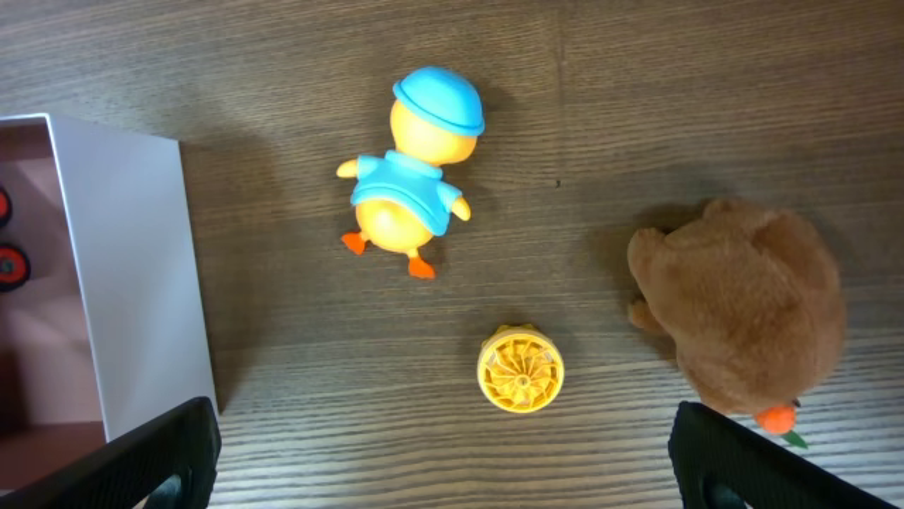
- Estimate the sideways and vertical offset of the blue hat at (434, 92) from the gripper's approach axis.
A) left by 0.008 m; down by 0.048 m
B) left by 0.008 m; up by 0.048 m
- B) left by 0.008 m; up by 0.048 m
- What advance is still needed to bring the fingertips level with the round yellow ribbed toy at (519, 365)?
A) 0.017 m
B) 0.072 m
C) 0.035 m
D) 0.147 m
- D) 0.147 m
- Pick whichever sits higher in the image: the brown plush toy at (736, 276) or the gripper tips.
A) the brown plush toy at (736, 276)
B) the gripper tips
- A) the brown plush toy at (736, 276)
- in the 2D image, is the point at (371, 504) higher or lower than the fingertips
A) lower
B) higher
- A) lower
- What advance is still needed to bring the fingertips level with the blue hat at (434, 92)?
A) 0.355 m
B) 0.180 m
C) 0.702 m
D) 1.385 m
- B) 0.180 m
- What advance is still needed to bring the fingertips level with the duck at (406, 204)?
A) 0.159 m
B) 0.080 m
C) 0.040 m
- A) 0.159 m
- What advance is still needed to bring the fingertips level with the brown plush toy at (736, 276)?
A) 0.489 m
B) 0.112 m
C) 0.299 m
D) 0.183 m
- B) 0.112 m
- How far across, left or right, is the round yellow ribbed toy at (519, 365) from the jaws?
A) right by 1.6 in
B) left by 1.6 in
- A) right by 1.6 in
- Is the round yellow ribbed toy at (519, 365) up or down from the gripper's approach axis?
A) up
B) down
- B) down
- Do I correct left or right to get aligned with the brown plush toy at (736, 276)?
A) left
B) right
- B) right
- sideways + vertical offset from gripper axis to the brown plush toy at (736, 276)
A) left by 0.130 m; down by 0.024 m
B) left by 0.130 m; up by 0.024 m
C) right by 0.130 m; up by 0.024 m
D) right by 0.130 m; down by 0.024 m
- D) right by 0.130 m; down by 0.024 m
